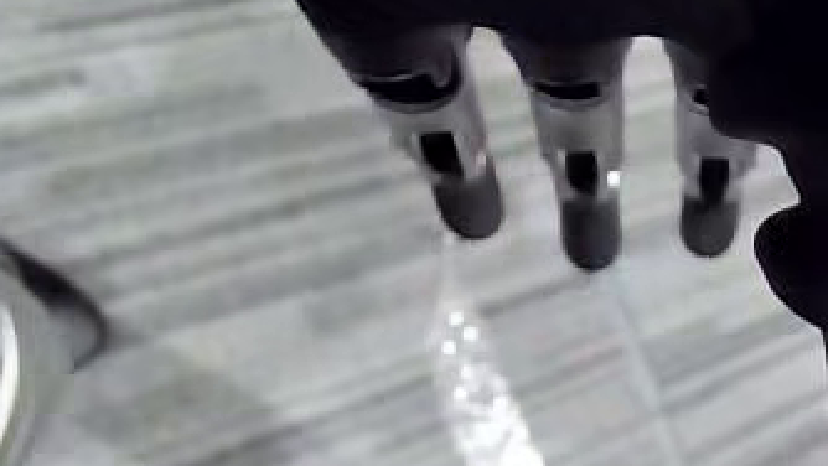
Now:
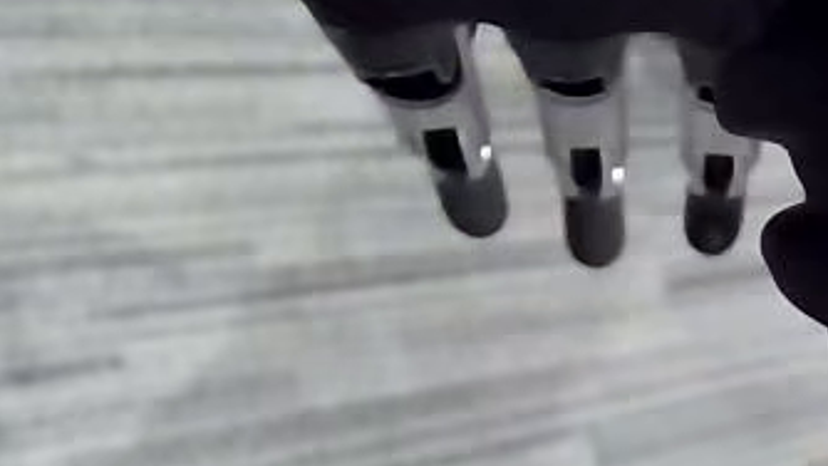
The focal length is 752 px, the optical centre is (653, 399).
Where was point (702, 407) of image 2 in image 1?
hidden
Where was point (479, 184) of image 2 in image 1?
on the gripper
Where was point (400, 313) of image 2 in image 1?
hidden
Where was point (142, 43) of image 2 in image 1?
out of view
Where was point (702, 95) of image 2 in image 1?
on the gripper
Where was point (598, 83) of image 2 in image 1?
on the gripper
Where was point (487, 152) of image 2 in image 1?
on the gripper
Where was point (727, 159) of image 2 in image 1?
on the gripper
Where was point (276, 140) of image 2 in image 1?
out of view
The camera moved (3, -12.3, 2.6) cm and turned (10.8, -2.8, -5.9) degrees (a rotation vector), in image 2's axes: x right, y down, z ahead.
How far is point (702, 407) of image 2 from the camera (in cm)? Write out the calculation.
Match in image 1: hidden, so can't triangulate
Estimated depth ≈ 69.6 cm
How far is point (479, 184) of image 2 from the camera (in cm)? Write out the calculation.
Match in image 1: it moves with the camera, so can't triangulate
Estimated depth ≈ 18.3 cm
